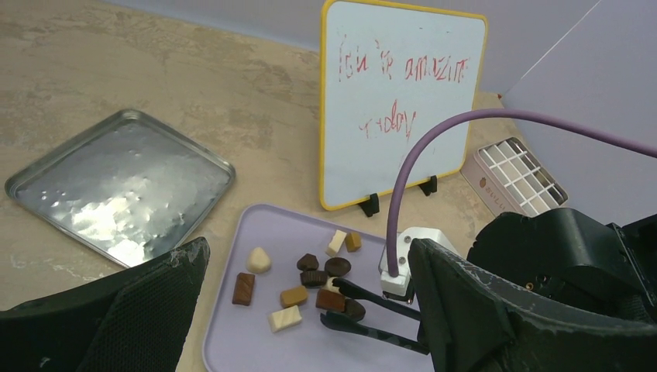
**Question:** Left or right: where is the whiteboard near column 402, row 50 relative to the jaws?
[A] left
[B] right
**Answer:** B

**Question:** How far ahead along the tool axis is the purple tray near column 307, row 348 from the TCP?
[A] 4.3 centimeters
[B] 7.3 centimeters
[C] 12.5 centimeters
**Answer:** A

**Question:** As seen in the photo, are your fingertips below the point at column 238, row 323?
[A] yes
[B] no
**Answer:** B

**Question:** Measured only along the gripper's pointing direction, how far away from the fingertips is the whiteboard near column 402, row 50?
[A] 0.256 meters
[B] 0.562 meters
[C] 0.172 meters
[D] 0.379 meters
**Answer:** D

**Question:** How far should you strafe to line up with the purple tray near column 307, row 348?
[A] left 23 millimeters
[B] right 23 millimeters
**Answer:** A

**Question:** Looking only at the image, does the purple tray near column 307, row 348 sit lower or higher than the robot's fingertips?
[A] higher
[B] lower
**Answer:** B

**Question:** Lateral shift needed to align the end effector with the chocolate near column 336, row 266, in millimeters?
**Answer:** Right 12 millimeters

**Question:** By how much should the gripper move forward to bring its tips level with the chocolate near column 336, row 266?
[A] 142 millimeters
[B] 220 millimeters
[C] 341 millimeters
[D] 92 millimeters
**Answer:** A

